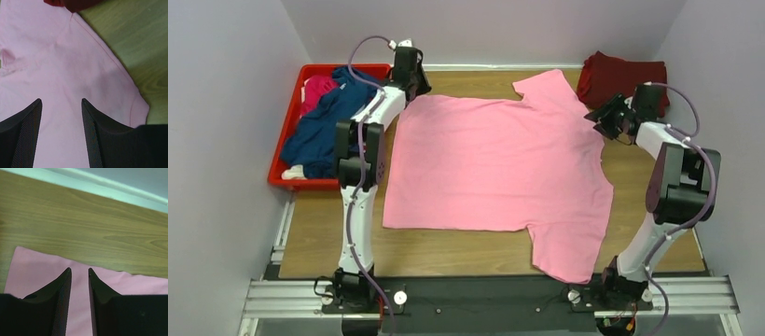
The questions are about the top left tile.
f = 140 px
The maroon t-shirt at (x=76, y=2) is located 11.6 cm from the end effector's fingertips.
